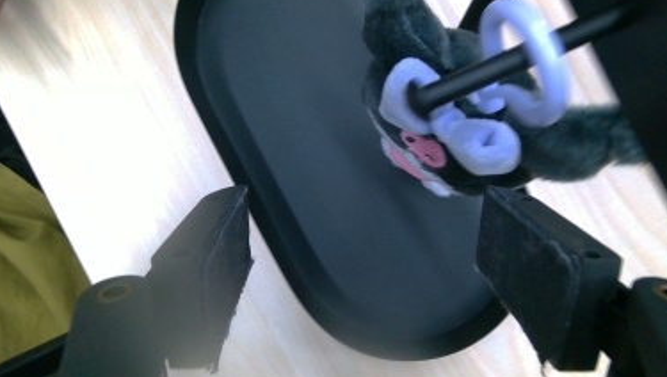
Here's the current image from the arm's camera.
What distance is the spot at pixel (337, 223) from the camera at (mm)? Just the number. 262
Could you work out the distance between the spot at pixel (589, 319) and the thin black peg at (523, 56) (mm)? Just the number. 53
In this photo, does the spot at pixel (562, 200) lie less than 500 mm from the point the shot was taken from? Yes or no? Yes.
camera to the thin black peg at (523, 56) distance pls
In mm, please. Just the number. 82
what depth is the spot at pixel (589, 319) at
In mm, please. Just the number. 68
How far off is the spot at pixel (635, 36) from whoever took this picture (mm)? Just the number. 73
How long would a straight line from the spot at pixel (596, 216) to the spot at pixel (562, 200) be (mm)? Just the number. 23
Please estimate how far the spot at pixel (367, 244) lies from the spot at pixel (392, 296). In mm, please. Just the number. 38
